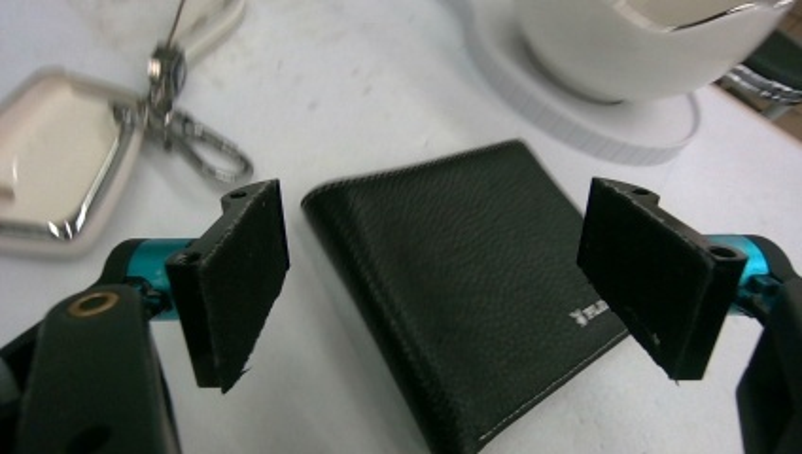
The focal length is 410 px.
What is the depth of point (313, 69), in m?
0.207
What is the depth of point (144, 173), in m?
0.147
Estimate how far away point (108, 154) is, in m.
0.139
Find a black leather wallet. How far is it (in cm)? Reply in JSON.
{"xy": [449, 231], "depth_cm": 15.2}
